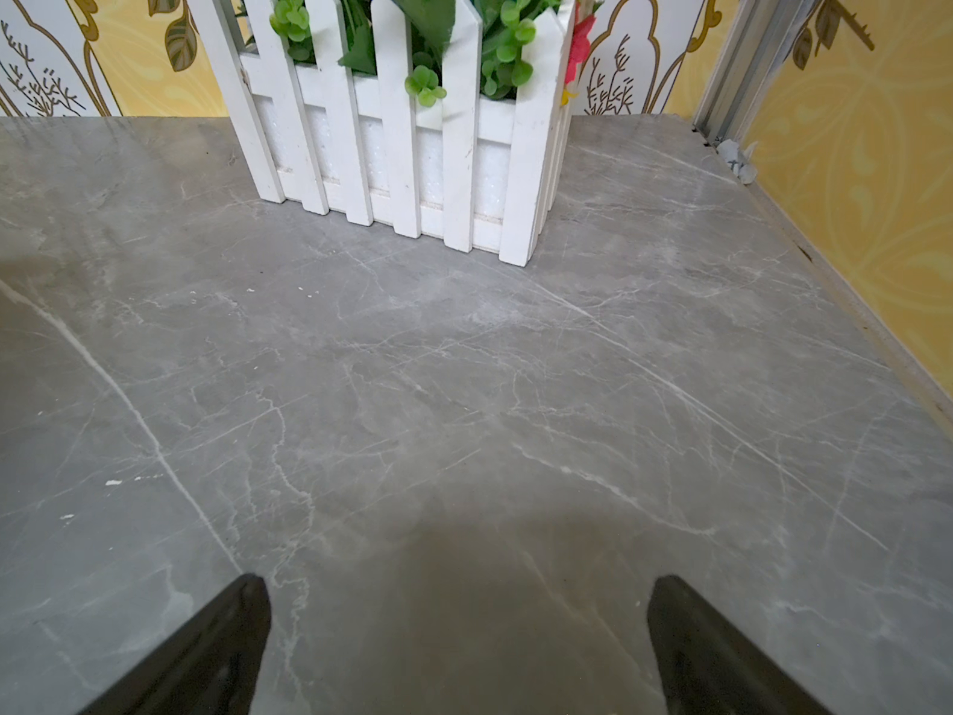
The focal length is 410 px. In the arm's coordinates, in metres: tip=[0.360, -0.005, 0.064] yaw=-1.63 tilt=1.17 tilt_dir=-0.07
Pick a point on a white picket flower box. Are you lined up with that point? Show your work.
White picket flower box: pixel (401, 169)
Spot straight below the gripper: (448, 642)
Error right in the image ≈ -0.033 m
Error up in the image ≈ 0.218 m
Image right, in the arm's axes = (cos(yaw), sin(yaw)) = (cos(-1.63), sin(-1.63)) = (-0.059, -0.998)
Image up, in the arm's axes = (-sin(yaw), cos(yaw)) = (0.998, -0.059)
Move = error right × image right + error up × image up = -0.033 × (-0.059, -0.998) + 0.218 × (0.998, -0.059) = (0.220, 0.020) m
Goal = tip + move = (0.360, -0.005) + (0.220, 0.020) = (0.580, 0.015) m
Distance to move = √(0.220² + 0.020²) = 0.221 m
Lined up (within 0.02 m)? 0.221 ≥ 0.02, so no
